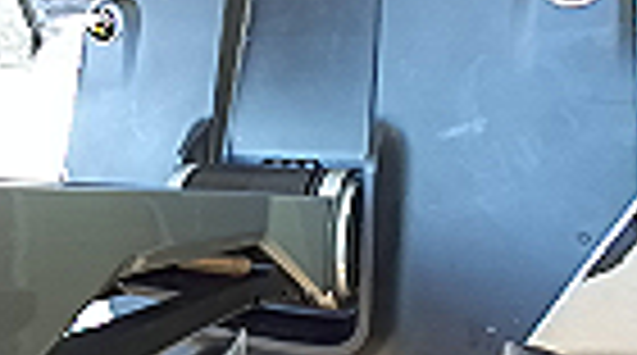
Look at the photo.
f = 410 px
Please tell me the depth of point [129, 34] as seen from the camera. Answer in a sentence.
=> In this image, the depth of point [129, 34] is roughly 20.9 inches.
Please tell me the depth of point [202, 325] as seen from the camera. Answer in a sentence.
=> In this image, the depth of point [202, 325] is roughly 8.7 inches.
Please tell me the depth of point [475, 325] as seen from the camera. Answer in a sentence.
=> In this image, the depth of point [475, 325] is roughly 14.4 inches.
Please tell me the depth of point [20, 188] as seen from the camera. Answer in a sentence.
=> In this image, the depth of point [20, 188] is roughly 4.9 inches.
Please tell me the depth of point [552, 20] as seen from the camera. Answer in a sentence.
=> In this image, the depth of point [552, 20] is roughly 14.8 inches.
